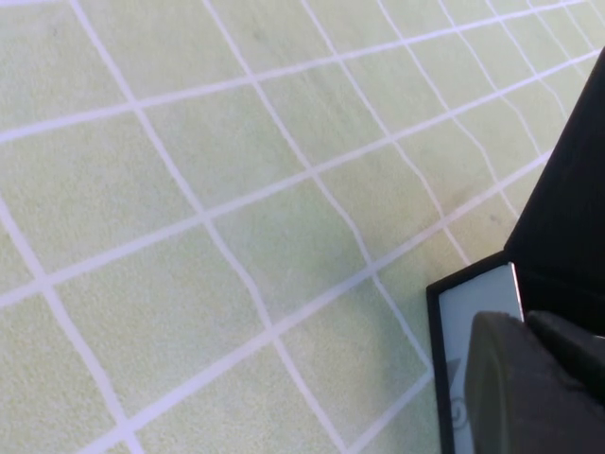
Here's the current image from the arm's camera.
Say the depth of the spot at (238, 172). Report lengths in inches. 7.1
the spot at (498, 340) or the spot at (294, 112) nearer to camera spot at (498, 340)
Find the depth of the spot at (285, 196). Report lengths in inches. 7.4
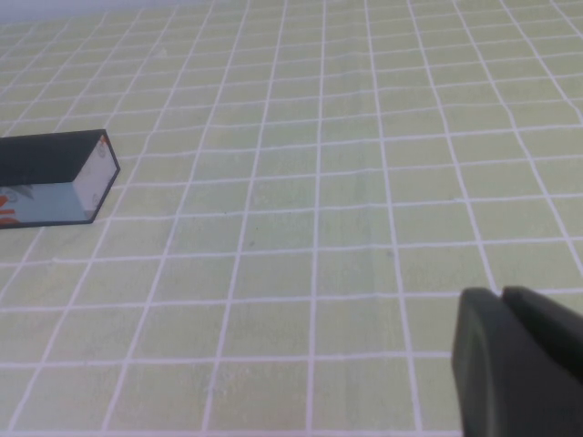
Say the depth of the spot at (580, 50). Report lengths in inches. 20.2
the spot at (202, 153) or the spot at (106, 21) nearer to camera spot at (202, 153)
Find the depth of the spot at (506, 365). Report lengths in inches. 3.1
